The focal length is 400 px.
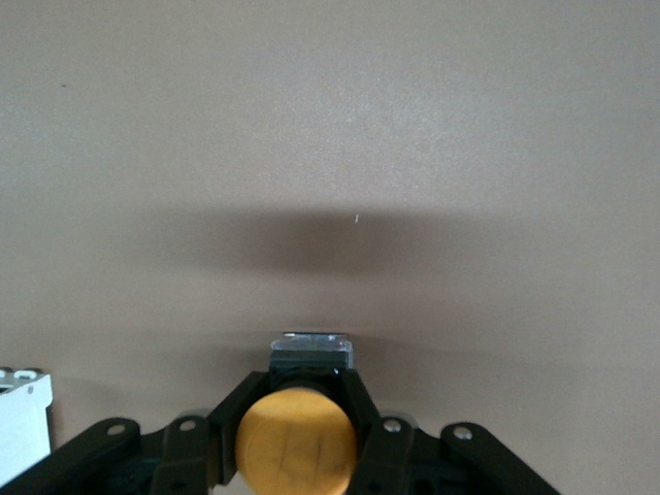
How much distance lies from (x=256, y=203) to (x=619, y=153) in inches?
6.60

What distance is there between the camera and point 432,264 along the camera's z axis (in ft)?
0.625

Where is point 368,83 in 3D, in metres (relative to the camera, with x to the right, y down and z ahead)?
(0.016, -0.075, 0.180)

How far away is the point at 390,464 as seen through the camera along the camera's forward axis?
92mm

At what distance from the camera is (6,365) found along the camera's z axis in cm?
21.3

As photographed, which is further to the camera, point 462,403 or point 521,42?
point 462,403

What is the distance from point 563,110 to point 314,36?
11.7 centimetres

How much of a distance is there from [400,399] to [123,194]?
172 millimetres

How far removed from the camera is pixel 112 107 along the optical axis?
0.190 metres

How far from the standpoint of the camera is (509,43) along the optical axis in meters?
0.174

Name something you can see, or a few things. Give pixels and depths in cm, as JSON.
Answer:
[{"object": "yellow button", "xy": [298, 442], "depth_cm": 12.0}]

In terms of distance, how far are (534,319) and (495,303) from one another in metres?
0.020

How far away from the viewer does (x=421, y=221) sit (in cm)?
18.8

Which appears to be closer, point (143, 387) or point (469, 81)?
point (469, 81)

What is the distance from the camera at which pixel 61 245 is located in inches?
7.92

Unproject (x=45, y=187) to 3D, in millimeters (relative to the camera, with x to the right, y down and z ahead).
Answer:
(-143, -31, 197)

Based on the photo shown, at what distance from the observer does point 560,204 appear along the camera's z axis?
7.20 inches

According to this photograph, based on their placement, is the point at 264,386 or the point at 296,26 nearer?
the point at 264,386
